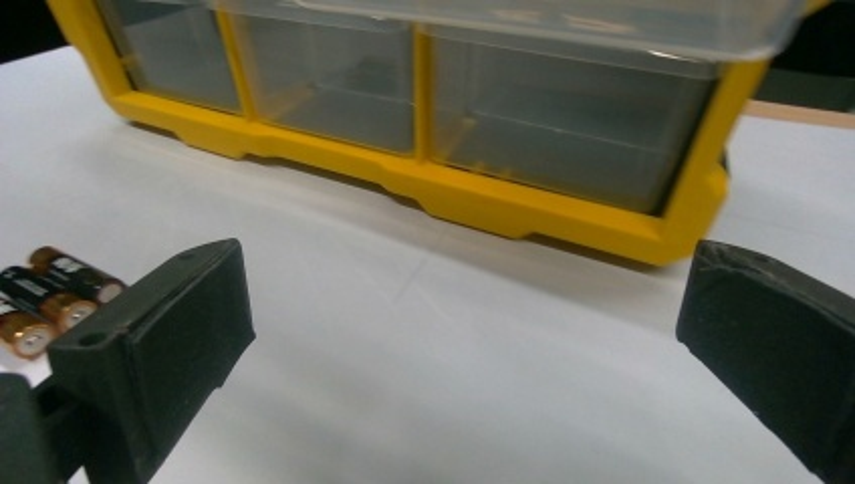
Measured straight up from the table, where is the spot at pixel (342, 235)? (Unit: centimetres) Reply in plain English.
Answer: Its height is 0.0 centimeters.
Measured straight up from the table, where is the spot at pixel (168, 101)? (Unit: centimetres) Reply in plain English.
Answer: It's 2.5 centimeters up.
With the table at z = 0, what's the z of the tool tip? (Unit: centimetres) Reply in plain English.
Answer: I'd estimate 6.8 centimeters.
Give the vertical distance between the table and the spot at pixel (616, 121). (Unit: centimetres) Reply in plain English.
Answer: Its height is 6.6 centimeters.
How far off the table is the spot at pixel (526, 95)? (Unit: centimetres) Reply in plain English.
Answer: It's 7.0 centimeters up.
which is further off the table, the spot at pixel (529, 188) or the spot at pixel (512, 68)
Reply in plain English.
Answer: The spot at pixel (512, 68) is higher.
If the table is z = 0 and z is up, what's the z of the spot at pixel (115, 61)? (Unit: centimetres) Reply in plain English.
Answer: It's 4.6 centimeters up.
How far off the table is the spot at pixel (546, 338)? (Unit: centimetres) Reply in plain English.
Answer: It's 0.0 centimeters up.
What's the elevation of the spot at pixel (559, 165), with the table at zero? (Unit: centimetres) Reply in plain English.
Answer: It's 4.0 centimeters up.
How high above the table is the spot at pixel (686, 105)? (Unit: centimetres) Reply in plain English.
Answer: Its height is 7.8 centimeters.
